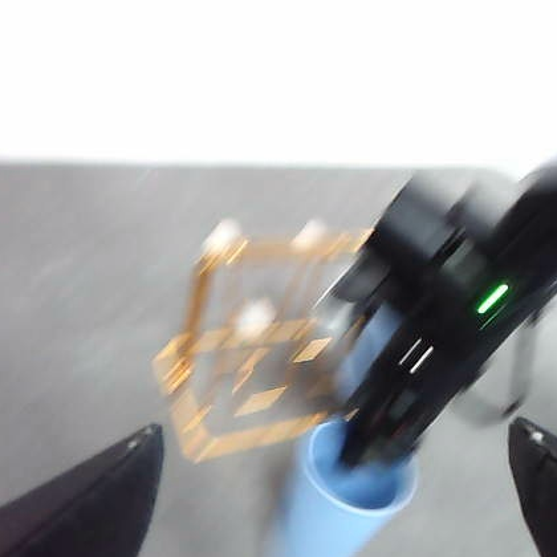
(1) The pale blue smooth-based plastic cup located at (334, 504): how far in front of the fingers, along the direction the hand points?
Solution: The pale blue smooth-based plastic cup located at (334, 504): 203 millimetres.
